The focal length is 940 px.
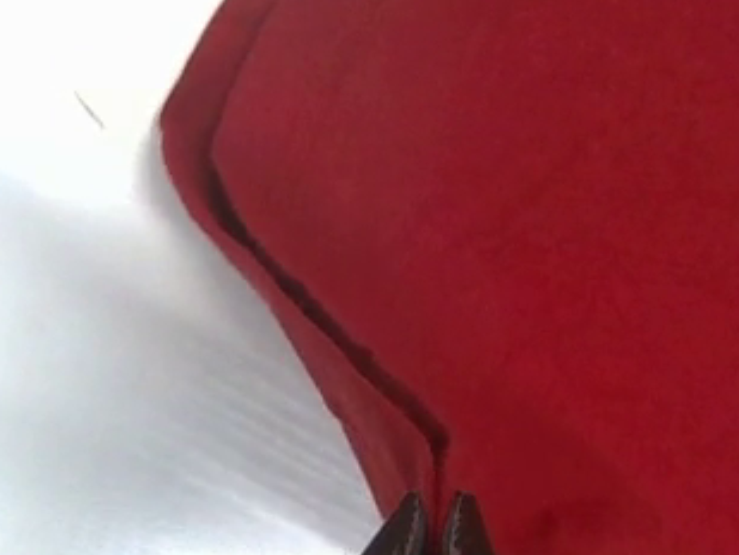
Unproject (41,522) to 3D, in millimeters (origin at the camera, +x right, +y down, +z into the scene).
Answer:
(-82, 61, 238)

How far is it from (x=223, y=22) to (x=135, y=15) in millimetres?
20

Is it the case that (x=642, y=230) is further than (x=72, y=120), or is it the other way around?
(x=642, y=230)

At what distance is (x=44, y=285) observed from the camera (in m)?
0.23

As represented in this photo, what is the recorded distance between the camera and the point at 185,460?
249mm

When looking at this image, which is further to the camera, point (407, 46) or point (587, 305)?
point (587, 305)

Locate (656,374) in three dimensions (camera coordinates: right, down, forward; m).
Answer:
(0.097, 0.032, 0.308)

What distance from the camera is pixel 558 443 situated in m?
0.30

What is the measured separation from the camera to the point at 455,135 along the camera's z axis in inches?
10.23

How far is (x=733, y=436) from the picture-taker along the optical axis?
0.33 m

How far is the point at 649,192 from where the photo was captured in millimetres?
289

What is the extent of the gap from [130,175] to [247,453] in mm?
78

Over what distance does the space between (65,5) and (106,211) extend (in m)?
0.04

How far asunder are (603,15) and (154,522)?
7.31 inches

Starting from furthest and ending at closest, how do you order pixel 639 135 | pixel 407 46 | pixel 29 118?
pixel 639 135
pixel 407 46
pixel 29 118

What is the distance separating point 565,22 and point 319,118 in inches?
2.99

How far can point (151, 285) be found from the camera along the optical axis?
0.24m

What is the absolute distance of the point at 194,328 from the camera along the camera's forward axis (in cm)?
24.4

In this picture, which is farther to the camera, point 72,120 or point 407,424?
point 407,424

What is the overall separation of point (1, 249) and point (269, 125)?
6.8cm

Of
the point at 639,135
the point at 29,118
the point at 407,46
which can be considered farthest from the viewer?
the point at 639,135

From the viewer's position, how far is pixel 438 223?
10.37 inches

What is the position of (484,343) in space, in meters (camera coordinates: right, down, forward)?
(0.034, 0.020, 0.278)
